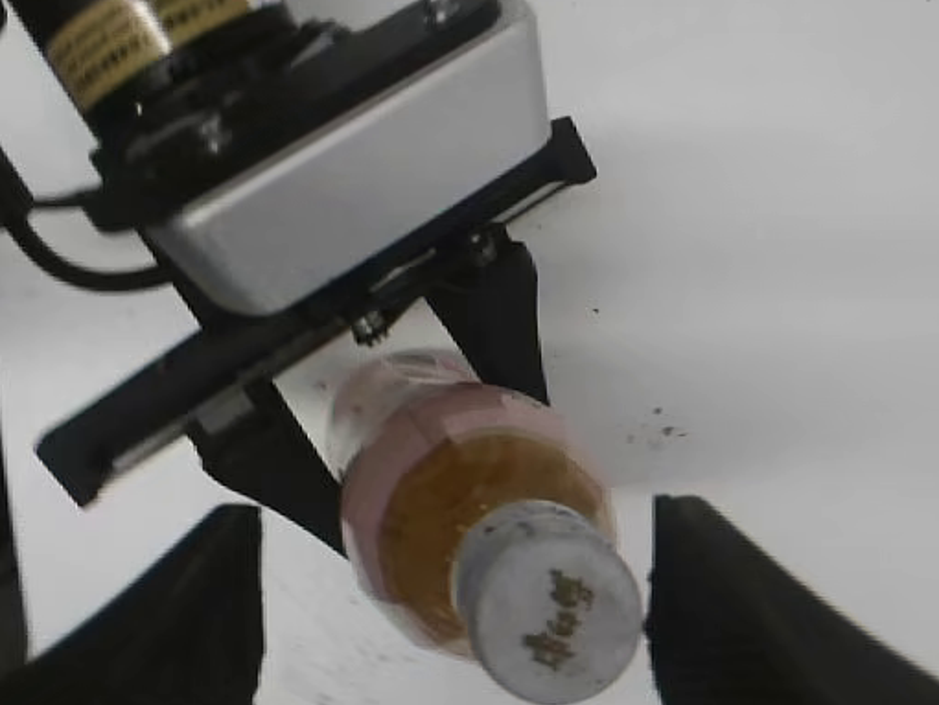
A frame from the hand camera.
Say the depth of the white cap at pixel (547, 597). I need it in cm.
14.7 centimetres
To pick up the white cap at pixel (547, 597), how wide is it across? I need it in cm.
2.8 centimetres
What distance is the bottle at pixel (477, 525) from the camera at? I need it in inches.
6.4 inches
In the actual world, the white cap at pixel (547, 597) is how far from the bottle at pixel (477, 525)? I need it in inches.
0.9 inches
